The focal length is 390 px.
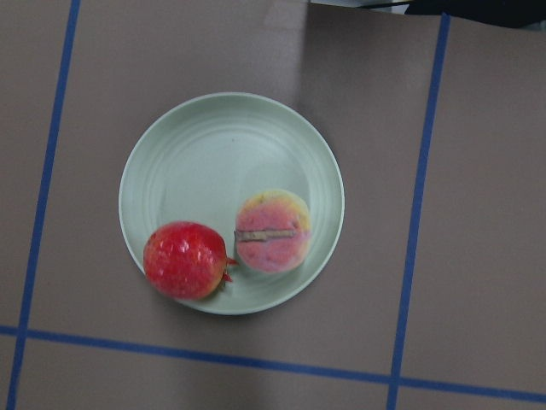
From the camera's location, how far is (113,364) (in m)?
0.425

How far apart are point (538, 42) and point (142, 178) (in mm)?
457

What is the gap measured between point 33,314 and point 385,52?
47.9 cm

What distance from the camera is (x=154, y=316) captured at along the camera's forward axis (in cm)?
42.6

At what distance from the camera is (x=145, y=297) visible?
1.401 ft

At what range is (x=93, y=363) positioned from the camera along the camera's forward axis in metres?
0.424

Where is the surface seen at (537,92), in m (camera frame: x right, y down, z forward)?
(0.292, -0.122, 0.432)

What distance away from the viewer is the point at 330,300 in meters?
0.427

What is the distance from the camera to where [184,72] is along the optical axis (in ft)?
1.424

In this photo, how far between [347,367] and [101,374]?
266 mm

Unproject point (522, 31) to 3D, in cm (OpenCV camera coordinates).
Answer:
(27.7, -19.2, 43.5)

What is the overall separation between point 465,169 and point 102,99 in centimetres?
40.6

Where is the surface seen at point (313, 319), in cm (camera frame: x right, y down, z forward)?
(4.4, 12.5, 42.7)

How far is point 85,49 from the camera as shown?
1.426ft

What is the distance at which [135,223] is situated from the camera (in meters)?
0.405

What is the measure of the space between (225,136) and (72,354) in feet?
0.948

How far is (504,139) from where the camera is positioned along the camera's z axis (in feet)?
1.415

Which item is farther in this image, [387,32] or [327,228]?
[387,32]

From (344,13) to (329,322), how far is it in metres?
0.340

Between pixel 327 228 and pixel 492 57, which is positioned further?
pixel 492 57
